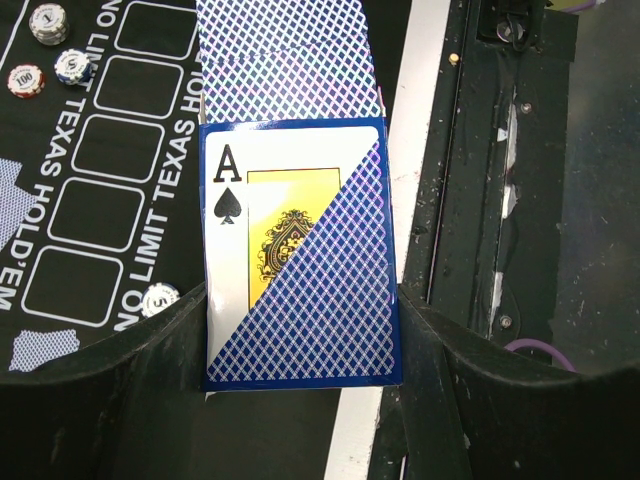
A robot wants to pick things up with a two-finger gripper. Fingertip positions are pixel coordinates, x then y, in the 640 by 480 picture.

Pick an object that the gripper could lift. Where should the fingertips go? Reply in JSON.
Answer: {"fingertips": [[56, 88], [98, 55]]}

